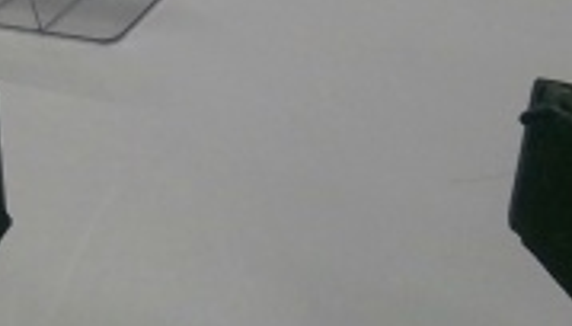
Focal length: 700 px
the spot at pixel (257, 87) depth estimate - 280 mm.
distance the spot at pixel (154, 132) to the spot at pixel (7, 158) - 57 mm.
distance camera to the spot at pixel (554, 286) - 204 mm.
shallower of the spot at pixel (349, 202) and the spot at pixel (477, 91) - The spot at pixel (349, 202).
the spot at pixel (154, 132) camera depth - 263 mm.
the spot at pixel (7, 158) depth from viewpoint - 256 mm.
